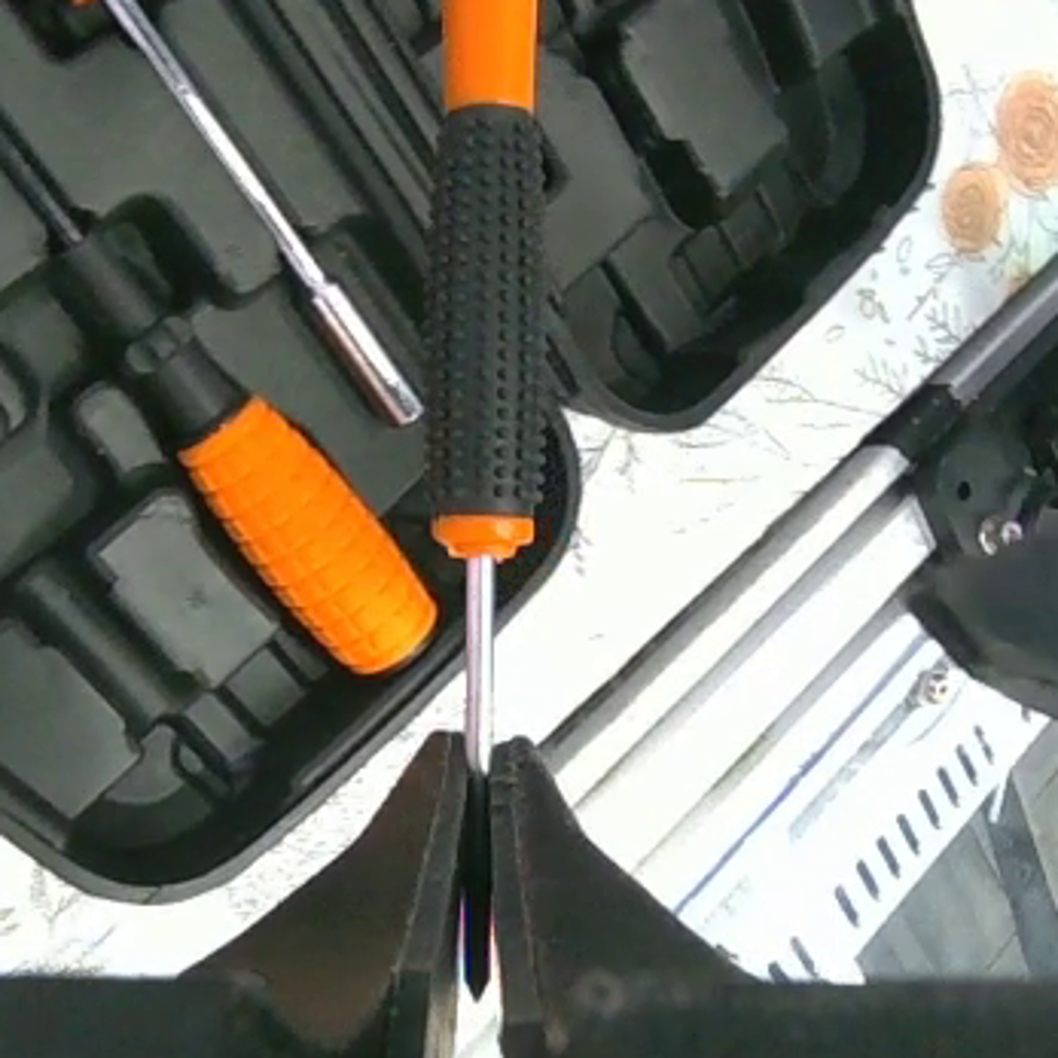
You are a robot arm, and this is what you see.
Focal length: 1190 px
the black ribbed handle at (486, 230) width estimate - 12 mm
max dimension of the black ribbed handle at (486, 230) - 41 mm
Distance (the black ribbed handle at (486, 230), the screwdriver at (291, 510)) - 125 mm
